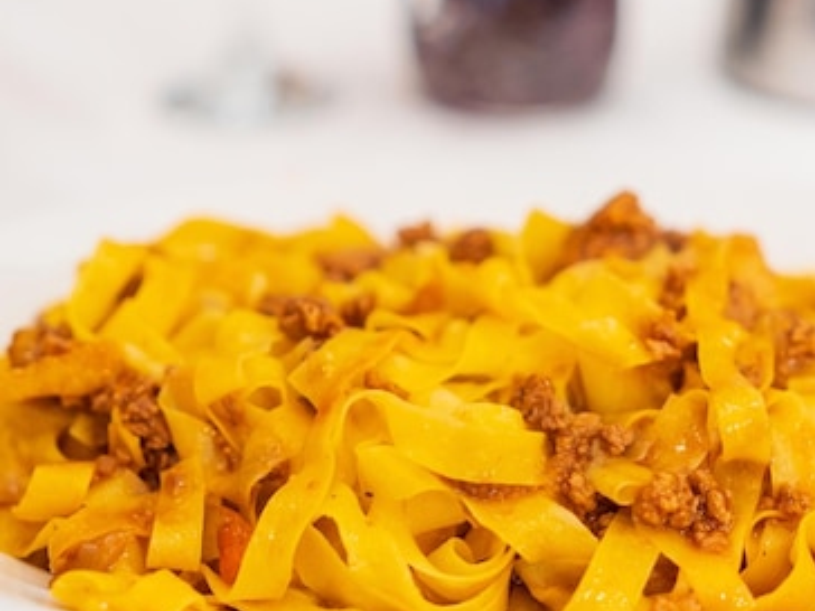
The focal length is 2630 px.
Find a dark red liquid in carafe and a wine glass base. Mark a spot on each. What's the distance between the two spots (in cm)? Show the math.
Dark red liquid in carafe: at (518, 27), depth ~ 101.9 cm
Wine glass base: at (247, 95), depth ~ 105.0 cm
Gap in the image plane ~ 11.0 cm
Depth gap = 105.0 - 101.9 = 3.1 cm
Total distance = sqrt(gap in the image plane**2 + depth gap**2) = sqrt(11.0**2 + 3.1**2) = 11.4 cm
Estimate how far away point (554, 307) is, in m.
0.71
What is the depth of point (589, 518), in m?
0.68
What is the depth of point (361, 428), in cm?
69.0
